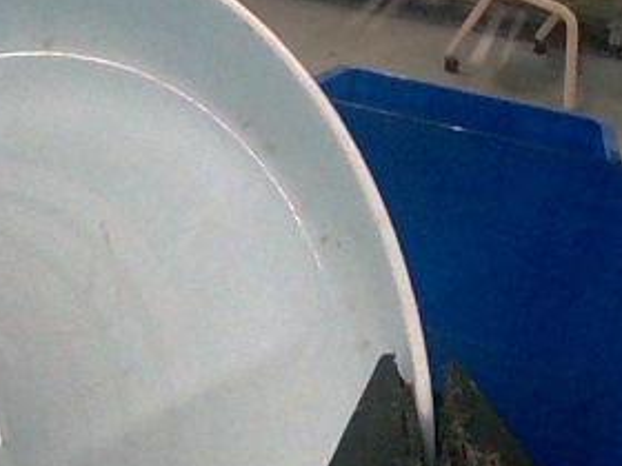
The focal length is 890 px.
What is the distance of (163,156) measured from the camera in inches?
5.38

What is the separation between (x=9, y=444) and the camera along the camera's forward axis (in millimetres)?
133

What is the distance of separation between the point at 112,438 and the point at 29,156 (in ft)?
0.163

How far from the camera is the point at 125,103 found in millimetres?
141

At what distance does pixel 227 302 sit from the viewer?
12.7 cm

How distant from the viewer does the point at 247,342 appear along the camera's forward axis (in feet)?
0.406

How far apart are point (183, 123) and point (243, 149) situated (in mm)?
12

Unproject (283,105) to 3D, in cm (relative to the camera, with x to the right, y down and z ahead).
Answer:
(-0.4, -1.7, 11.7)

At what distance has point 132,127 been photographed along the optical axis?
0.140 m

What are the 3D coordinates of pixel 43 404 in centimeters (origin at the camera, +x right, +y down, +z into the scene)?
(-4.0, 2.5, 13.4)

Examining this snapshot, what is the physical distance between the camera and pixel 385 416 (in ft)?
0.283

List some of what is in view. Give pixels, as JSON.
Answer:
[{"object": "blue tray", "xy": [554, 300]}]

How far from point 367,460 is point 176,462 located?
0.050 meters

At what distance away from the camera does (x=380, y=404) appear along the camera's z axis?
0.088 metres

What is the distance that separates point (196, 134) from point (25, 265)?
0.036 metres
